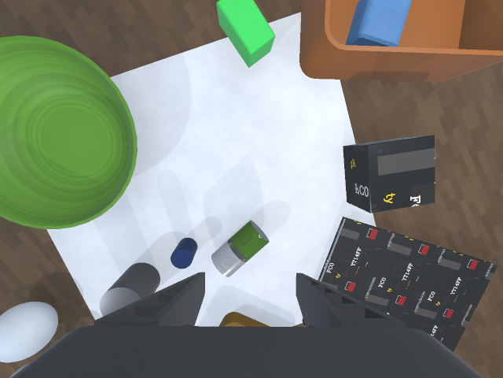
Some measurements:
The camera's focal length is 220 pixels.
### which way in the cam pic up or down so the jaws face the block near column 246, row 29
Up.

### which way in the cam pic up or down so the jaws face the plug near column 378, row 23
Up.

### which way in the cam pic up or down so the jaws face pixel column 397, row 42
Up.

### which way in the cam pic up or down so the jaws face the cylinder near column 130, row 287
Down.

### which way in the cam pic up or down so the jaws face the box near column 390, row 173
Up.

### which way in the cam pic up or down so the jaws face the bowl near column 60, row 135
Up.

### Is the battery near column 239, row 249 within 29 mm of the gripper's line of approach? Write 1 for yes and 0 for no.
1

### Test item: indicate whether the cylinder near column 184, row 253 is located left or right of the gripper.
Left.

